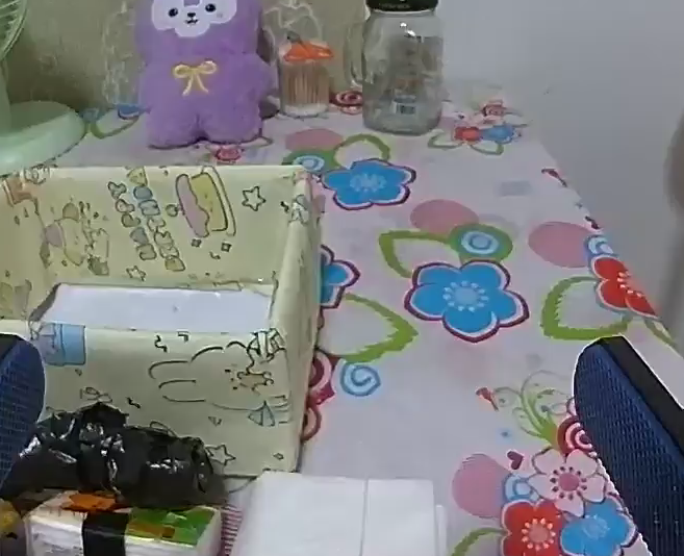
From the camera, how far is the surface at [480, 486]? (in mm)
The depth is 297 mm.
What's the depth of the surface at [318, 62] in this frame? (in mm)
Looks like 640 mm.
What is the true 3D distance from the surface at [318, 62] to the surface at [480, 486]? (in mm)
Close to 482 mm.
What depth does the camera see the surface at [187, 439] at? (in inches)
I'd say 11 in.
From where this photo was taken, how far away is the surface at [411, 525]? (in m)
It's roughly 0.26 m from the lens.
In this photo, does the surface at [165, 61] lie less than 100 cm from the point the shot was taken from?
yes
